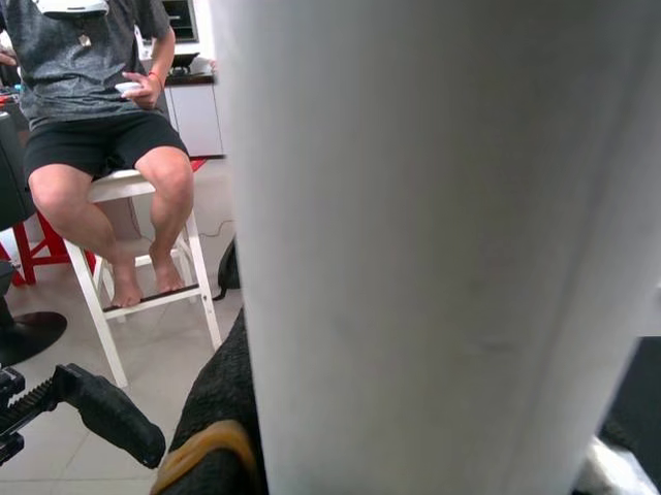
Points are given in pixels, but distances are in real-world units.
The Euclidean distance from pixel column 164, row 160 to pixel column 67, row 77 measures 29 centimeters.
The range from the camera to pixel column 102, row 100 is 107 centimeters.
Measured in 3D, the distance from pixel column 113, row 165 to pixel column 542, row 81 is 130 centimeters.
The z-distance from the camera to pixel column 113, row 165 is 116 centimeters.
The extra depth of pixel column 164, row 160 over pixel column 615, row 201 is 110 centimeters.
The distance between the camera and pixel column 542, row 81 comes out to 4 centimeters.
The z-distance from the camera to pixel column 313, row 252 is 5 centimeters.
